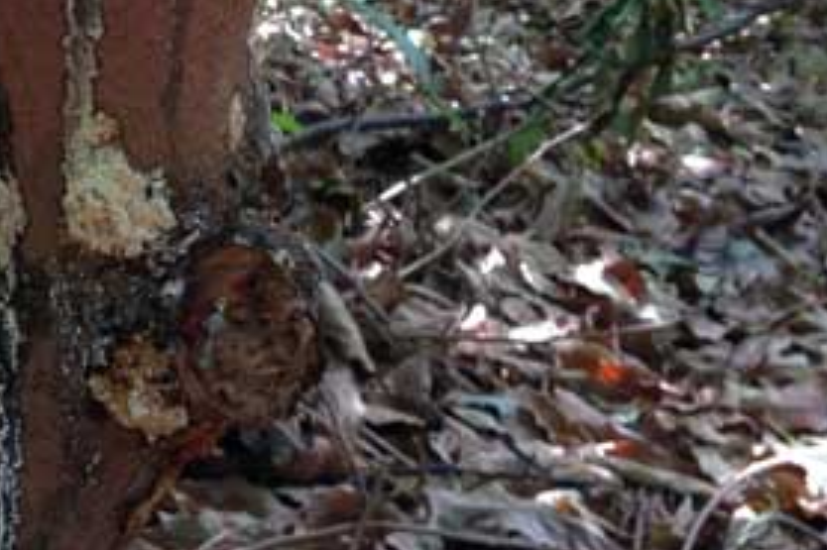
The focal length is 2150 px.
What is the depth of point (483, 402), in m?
1.920
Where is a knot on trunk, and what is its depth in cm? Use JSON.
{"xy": [248, 331], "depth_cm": 97.1}
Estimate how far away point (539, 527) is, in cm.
171.3
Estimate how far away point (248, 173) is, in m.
1.026
